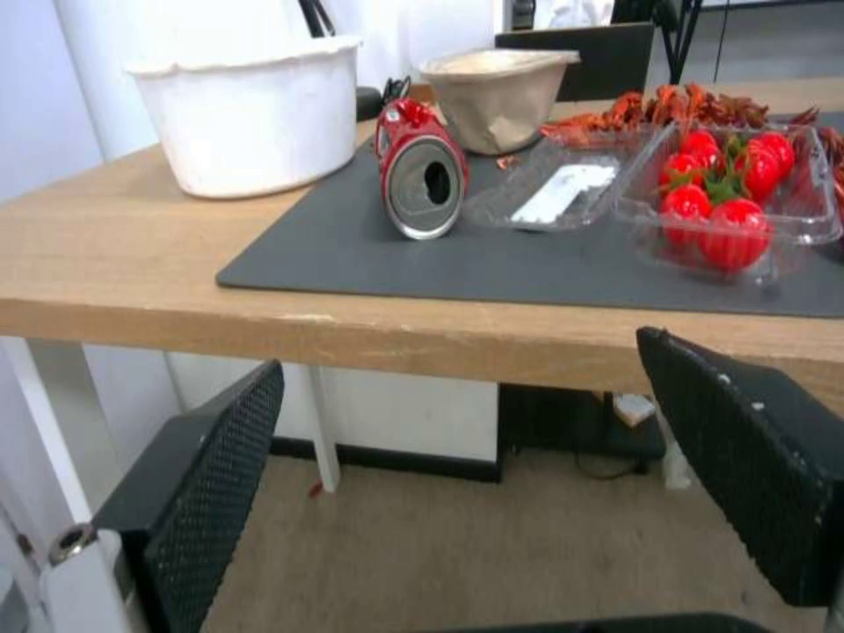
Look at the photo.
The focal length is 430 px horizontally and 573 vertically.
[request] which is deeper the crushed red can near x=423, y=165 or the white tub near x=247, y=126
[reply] white tub
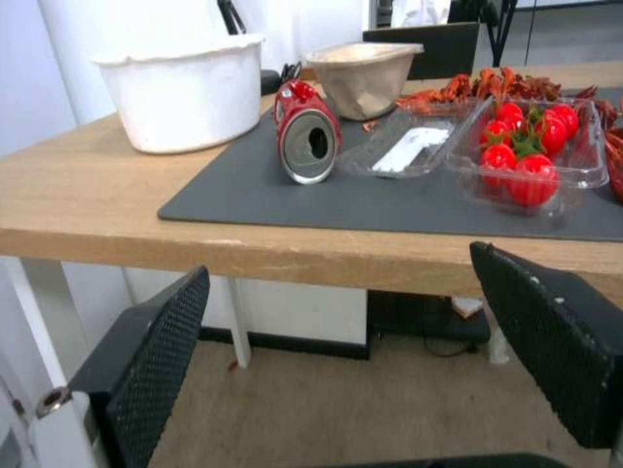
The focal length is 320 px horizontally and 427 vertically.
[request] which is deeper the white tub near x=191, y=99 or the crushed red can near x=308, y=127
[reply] white tub
